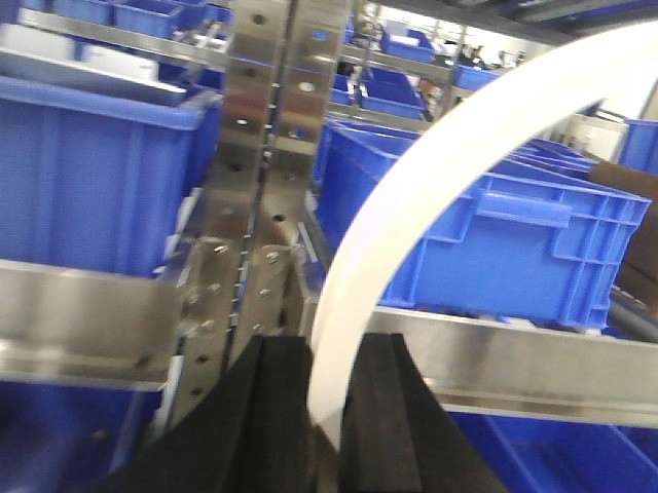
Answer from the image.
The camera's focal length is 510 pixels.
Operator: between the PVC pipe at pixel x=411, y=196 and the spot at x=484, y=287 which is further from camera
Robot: The spot at x=484, y=287 is further away.
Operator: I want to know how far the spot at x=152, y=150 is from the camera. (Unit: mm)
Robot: Its depth is about 426 mm.
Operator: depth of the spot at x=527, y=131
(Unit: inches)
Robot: About 4 in from the camera.
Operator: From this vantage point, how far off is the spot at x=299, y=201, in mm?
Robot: Somewhere near 561 mm.
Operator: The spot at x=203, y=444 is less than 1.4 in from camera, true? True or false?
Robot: False
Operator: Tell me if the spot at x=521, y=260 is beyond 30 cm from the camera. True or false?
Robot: True
